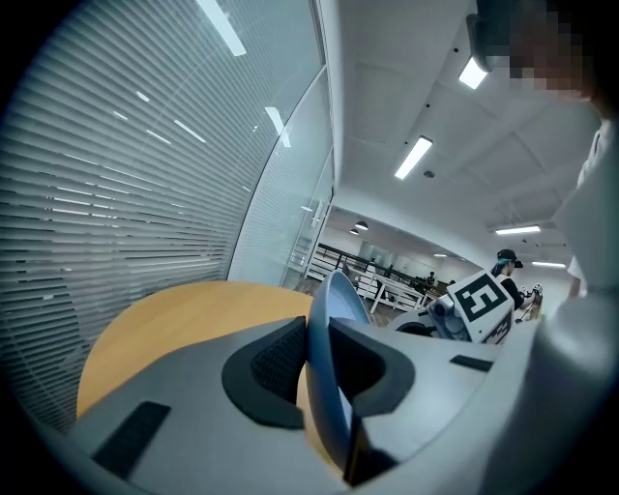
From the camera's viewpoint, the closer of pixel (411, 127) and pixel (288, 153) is pixel (288, 153).
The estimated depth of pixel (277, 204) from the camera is 1.01 meters.
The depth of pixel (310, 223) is 2.35 meters.
